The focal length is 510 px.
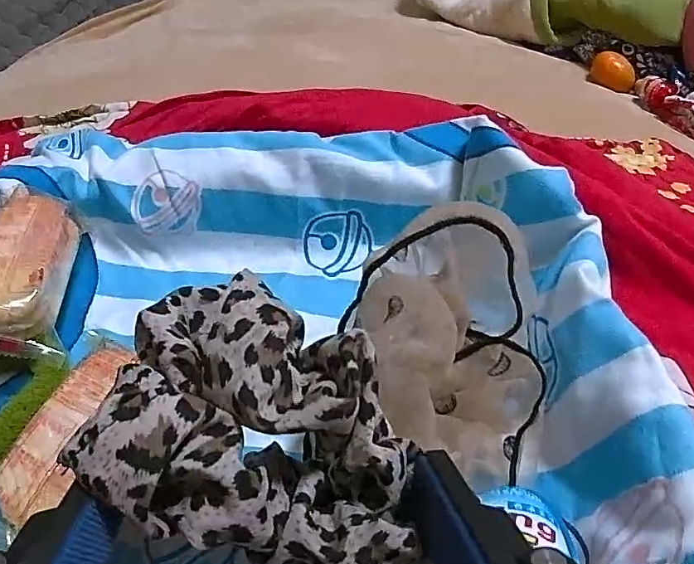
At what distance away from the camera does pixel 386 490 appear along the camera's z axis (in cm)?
10.4

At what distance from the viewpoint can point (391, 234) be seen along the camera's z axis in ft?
0.80

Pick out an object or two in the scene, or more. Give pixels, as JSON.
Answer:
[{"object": "leopard scrunchie", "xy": [253, 444]}, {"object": "black cord", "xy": [521, 284]}]

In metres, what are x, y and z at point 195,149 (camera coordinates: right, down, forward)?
(-0.074, -0.068, 0.243)

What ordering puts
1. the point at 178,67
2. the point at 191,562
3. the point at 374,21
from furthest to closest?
the point at 374,21
the point at 178,67
the point at 191,562

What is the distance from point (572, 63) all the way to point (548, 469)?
683mm

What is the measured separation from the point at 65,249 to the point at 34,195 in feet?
0.13

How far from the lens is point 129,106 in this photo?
39.8 centimetres

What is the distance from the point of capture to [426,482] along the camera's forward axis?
0.331 ft

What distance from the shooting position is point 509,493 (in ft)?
0.41

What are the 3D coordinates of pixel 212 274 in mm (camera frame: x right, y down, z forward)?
(-64, -4, 238)

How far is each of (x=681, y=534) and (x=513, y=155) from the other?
15.7 cm

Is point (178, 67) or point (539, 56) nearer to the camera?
point (178, 67)

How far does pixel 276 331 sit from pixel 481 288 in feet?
0.24

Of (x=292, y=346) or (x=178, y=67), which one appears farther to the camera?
(x=178, y=67)

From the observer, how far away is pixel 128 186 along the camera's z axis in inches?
9.27

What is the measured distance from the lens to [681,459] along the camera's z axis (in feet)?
0.38

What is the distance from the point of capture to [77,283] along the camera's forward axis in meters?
0.23
